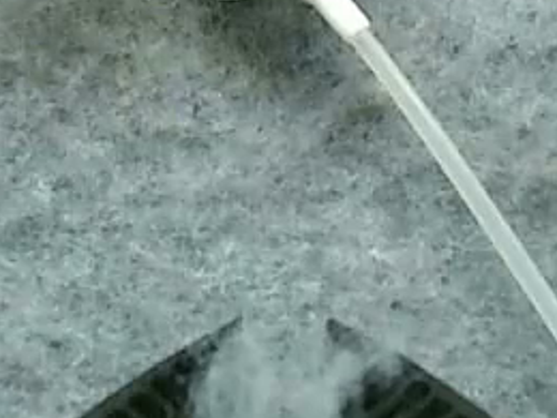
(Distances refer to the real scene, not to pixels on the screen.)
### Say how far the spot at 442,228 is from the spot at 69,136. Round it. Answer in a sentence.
The segment joining the spot at 442,228 and the spot at 69,136 has a length of 6cm.

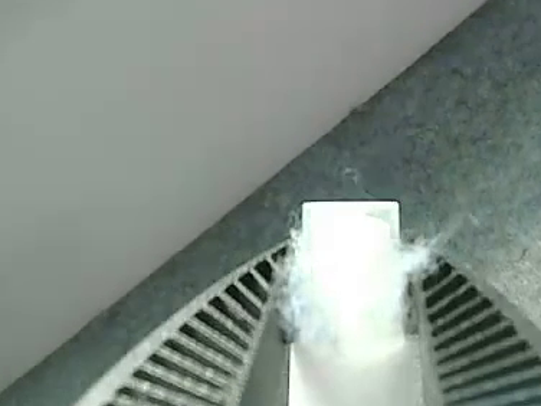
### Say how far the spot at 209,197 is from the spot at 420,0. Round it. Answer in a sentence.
The segment joining the spot at 209,197 and the spot at 420,0 has a length of 21cm.

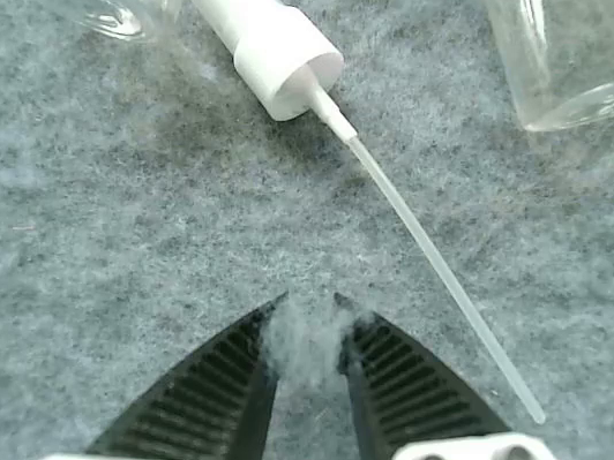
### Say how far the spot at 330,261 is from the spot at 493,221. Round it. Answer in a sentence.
The segment joining the spot at 330,261 and the spot at 493,221 has a length of 4cm.

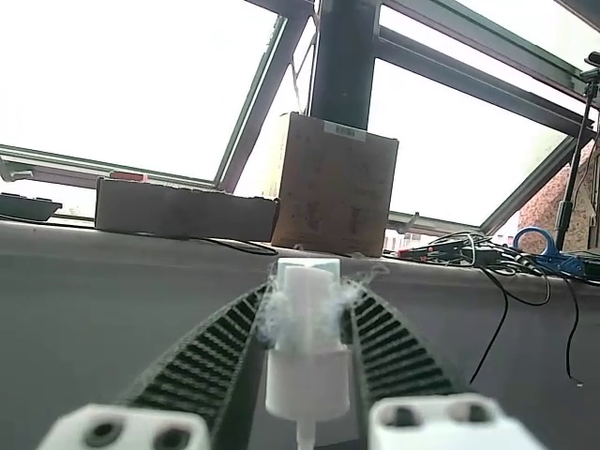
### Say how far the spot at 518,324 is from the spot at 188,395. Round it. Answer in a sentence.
The segment joining the spot at 518,324 and the spot at 188,395 has a length of 87cm.

